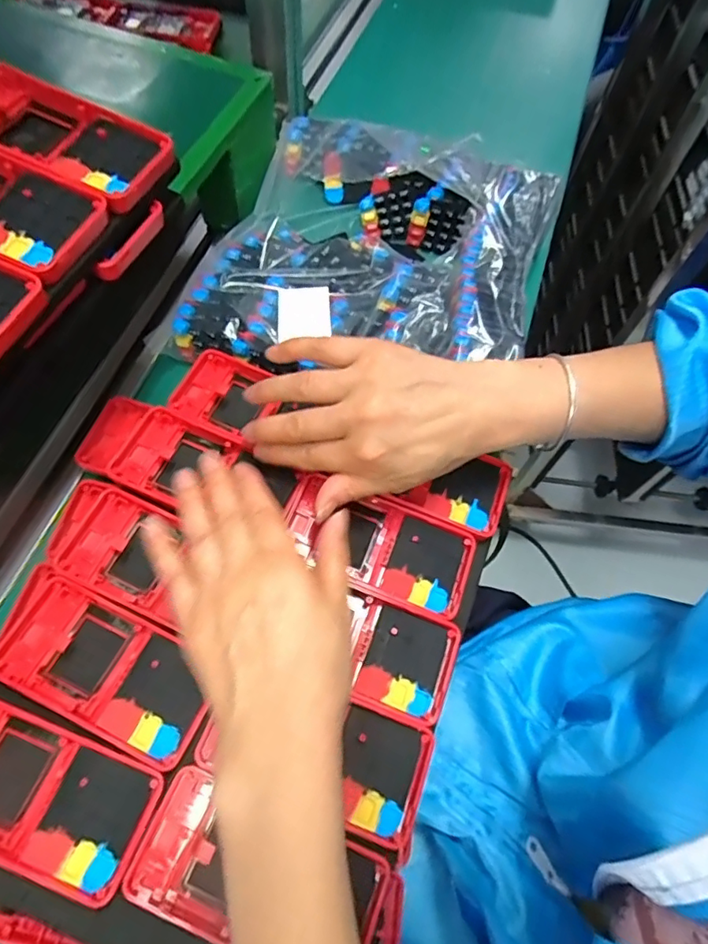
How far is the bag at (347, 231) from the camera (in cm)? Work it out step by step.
Endpoints: (172, 314), (525, 330)
Actual size ≈ 32.5 cm
Size in pixels = sqrt((525 - 172)^2 + (330 - 314)^2) = 353 px
Focal length ≈ 550 px
Distance from the camera = focal length * actual size / size in pixels = 550 * 32.5 / 353 = 50.6 cm
